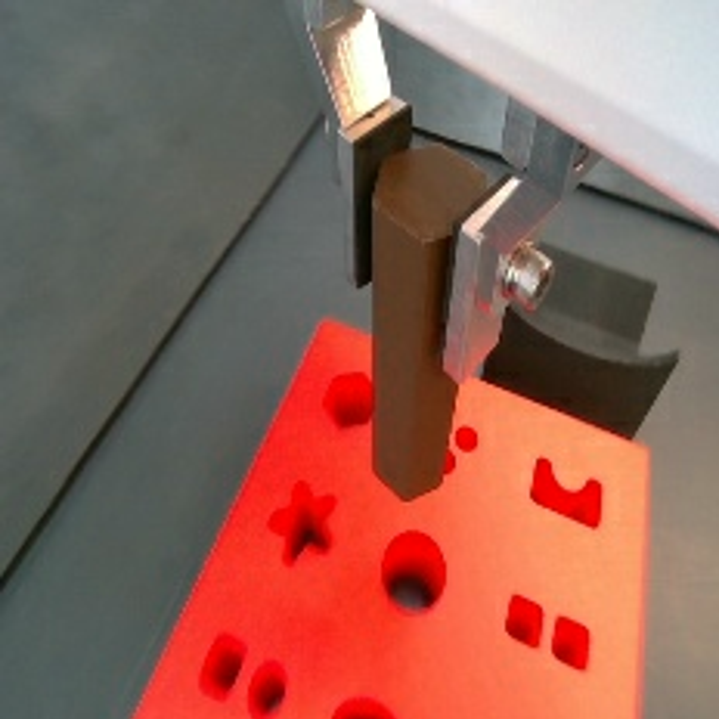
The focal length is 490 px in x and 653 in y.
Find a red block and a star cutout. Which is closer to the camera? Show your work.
Red block: at (512, 664), depth ~ 24.8 cm
Star cutout: at (302, 525), depth ~ 31.2 cm
Depths: 24.8 < 31.2
Closer: red block
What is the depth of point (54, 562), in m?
0.315
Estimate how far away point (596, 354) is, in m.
0.335
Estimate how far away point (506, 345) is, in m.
0.361
